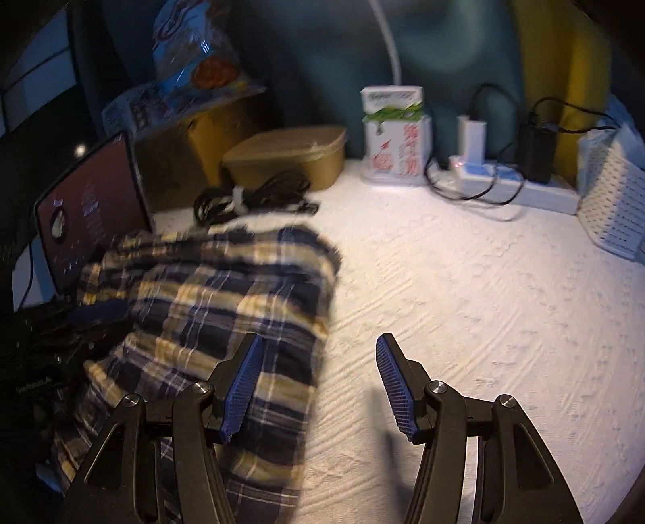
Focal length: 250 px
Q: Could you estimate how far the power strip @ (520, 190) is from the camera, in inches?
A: 7.9
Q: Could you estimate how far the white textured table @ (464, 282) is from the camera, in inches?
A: 6.5
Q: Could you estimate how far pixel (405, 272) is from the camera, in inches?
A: 7.3
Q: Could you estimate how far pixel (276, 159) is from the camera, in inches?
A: 10.7
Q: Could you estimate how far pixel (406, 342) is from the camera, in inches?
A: 5.7
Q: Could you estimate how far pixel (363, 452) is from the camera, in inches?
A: 4.2
